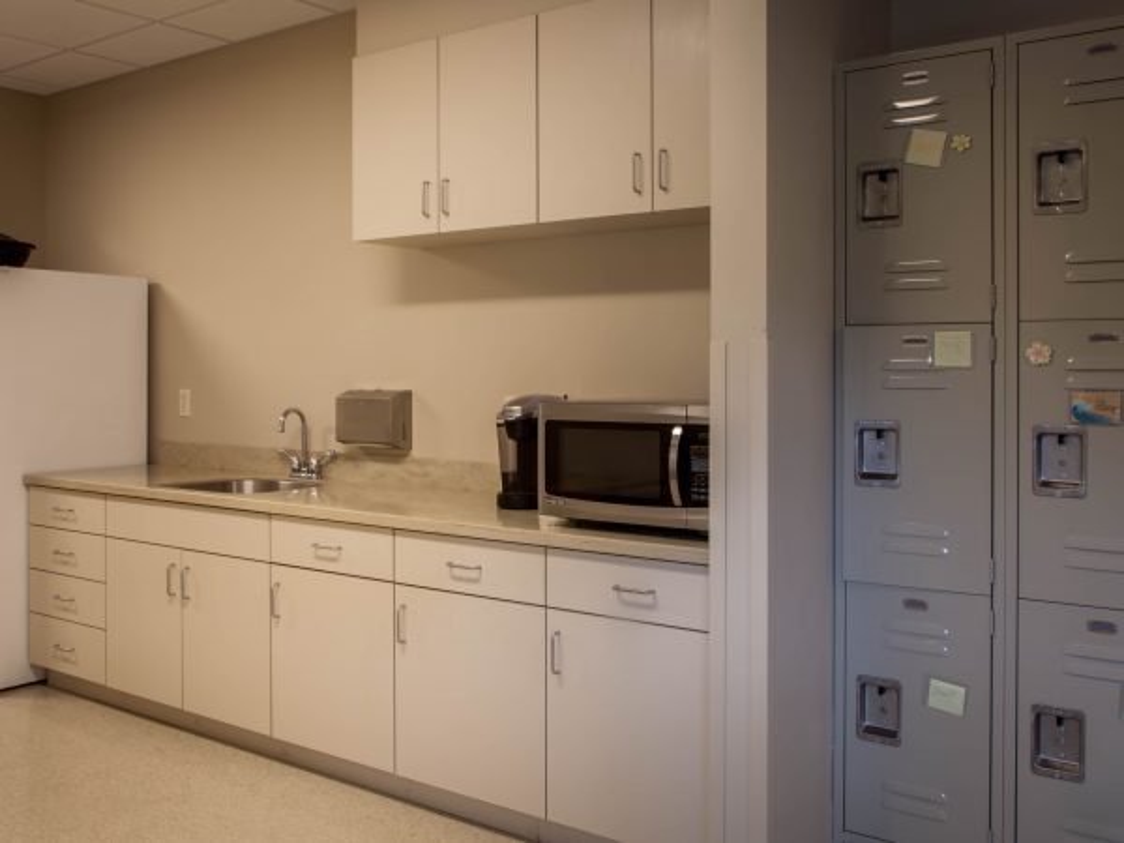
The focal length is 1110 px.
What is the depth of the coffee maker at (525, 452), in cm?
324.2
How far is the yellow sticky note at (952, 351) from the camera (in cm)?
262.7
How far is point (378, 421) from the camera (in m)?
3.96
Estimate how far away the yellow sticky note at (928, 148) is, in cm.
265.0
